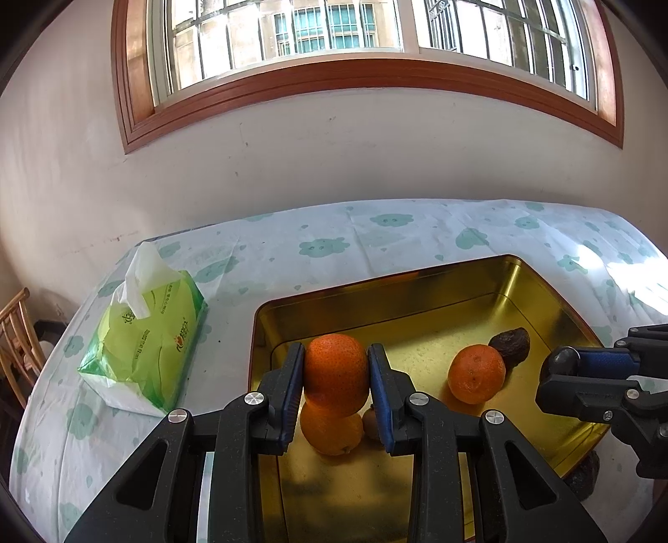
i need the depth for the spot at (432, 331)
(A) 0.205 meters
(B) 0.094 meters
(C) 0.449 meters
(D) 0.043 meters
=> (A) 0.205 meters
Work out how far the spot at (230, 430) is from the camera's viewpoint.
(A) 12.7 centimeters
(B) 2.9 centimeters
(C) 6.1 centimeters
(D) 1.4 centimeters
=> (C) 6.1 centimeters
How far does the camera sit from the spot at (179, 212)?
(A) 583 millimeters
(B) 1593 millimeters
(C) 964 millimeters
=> (A) 583 millimeters
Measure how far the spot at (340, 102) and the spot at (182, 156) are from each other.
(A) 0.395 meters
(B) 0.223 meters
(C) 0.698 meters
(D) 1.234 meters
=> (A) 0.395 meters
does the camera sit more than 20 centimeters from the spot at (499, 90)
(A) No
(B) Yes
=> (B) Yes
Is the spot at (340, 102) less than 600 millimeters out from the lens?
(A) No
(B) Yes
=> (B) Yes
